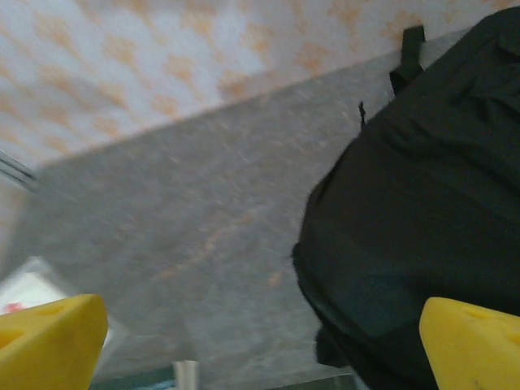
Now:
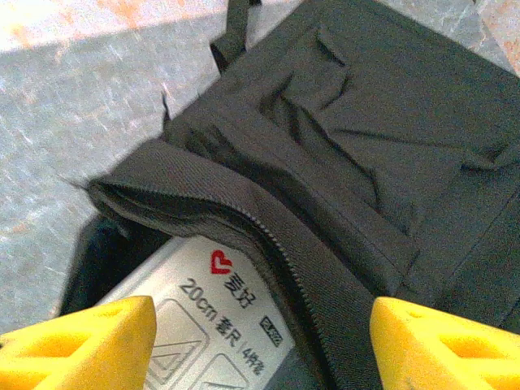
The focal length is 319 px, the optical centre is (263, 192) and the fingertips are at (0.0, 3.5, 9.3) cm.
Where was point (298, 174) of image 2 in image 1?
[491, 145]
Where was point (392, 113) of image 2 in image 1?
out of view
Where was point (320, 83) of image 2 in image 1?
[508, 77]
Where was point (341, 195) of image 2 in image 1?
out of view
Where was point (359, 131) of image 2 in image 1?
out of view
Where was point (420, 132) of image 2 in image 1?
out of view
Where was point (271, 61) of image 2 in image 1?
[453, 71]
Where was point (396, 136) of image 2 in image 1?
out of view
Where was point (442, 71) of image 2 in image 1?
out of view
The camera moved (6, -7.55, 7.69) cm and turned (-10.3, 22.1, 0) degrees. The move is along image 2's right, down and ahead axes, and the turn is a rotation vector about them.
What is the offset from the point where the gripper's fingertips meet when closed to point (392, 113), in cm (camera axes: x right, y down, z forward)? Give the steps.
Match in image 1: out of view, so can't triangulate
Depth by eye ~ 25.0 cm
Right of the camera = (x - centre x) * depth / focal length = (392 - 263) * 25.0 / 319 = 10.1 cm
Down from the camera = (y - centre y) * depth / focal length = (113 - 192) * 25.0 / 319 = -6.2 cm
From the fingertips = (right, down, depth) - fingertips = (10.1, -6.2, 25.0) - (0.0, 3.5, 9.3) = (10.1, -9.7, 15.7) cm
Between the fingers? no
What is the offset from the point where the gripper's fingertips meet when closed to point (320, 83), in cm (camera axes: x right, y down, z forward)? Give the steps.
Match in image 1: (508, 77)
Lens distortion: small
Corrected for the turn = (508, 77) rotated by (10.3, -22.1, 0) degrees = (361, 36)
Disparity in y = 36 - 83 = -47 px
Pixels from centre = 36 - 192 = -156 px
Depth = (focal length * move down - pixels from centre * move ahead) / disparity = (319 * (-7.55) - (-156) * 7.69) / (-47) = (-2408.45 - (-1199.64)) / (-47) = -1208.81 / (-47) = 25.7 cm
Right of the camera = (x - centre x) * depth / focal length = (320 - 263) * 25.7 / 319 = 4.6 cm
Down from the camera = (y - centre y) * depth / focal length = (83 - 192) * 25.7 / 319 = -8.8 cm
From the fingertips = (right, down, depth) - fingertips = (4.6, -8.8, 25.7) - (0.0, 3.5, 9.3) = (4.6, -12.3, 16.4) cm
Between the fingers? no
